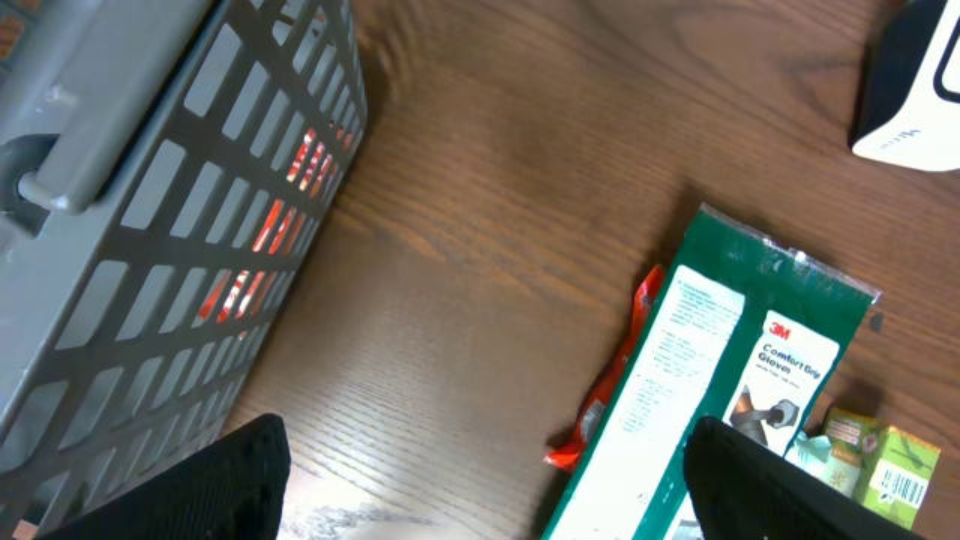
**The green box near (902, 462) would fall on which page of a book spread, left or right, if the image is printed as-is?**
right

**If the image centre were the origin and the x-axis pointed left, would the green box near (902, 462)'s x value be negative or positive?**
negative

